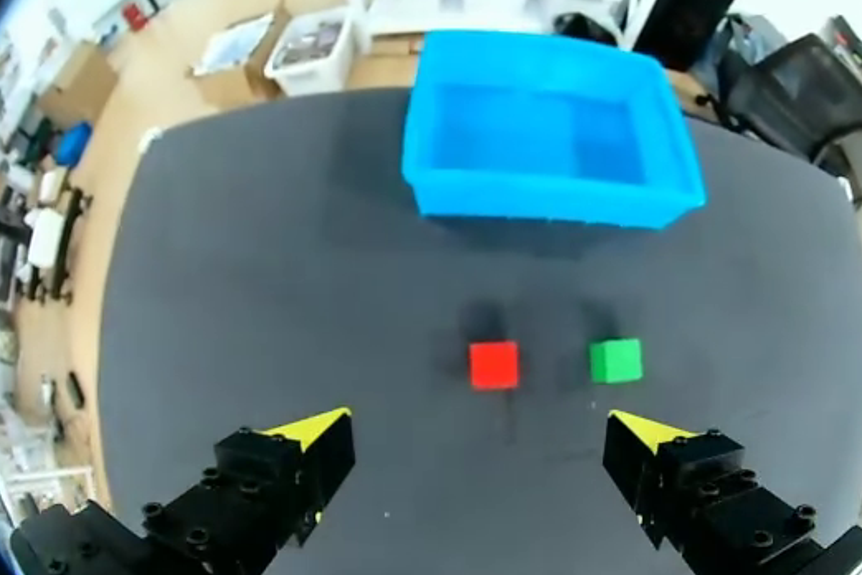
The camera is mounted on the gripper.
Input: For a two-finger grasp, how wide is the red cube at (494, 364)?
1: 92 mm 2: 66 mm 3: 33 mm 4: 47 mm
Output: 3
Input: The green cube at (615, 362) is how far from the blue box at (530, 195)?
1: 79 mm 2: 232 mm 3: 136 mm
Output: 3
